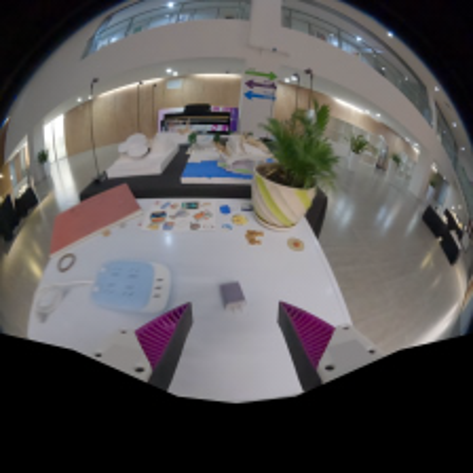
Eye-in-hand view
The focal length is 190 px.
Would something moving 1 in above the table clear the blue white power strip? no
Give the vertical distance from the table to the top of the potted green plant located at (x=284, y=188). Its top is 13.3 in up.
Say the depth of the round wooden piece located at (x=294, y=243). That's 19.5 in.
